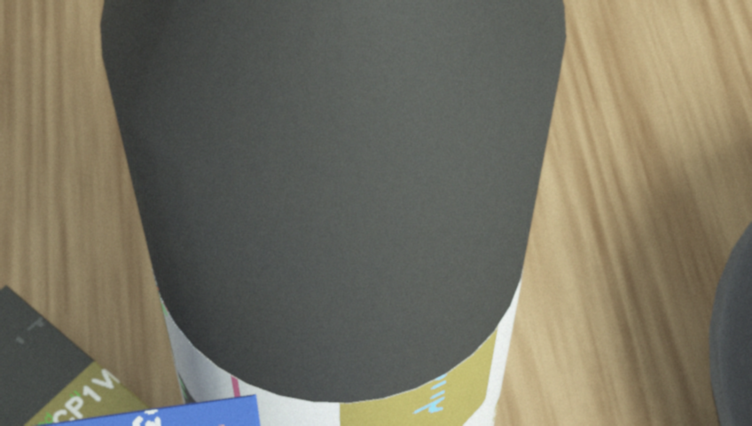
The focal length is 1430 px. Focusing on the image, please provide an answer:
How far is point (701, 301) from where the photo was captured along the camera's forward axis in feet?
1.655

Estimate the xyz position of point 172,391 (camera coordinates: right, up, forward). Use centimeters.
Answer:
(-6.9, -6.0, 48.3)

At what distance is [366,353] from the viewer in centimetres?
29.3

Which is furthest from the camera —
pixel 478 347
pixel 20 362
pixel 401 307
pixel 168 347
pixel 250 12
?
pixel 168 347

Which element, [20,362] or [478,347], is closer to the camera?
[478,347]

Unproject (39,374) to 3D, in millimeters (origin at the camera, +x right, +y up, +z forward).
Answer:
(-107, -51, 454)

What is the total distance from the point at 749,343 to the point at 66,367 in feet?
0.727

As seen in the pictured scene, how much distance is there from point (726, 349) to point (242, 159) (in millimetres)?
254

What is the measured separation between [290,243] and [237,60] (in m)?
0.038

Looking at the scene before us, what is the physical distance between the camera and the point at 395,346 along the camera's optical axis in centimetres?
29.3

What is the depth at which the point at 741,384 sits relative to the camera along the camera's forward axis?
18.09 inches

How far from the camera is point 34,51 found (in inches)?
22.14

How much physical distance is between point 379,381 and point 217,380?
0.133 feet

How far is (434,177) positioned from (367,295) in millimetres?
36

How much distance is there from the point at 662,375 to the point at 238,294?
24.7 centimetres

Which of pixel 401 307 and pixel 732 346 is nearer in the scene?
pixel 401 307

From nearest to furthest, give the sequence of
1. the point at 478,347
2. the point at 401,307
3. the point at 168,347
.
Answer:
the point at 401,307
the point at 478,347
the point at 168,347

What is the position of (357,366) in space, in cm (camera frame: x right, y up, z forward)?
(-0.4, -3.2, 29.8)

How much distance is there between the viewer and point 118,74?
25.8 centimetres

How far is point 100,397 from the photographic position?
1.475ft

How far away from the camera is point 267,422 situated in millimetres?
327

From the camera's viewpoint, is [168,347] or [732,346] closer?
[732,346]

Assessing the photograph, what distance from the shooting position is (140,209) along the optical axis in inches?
11.57
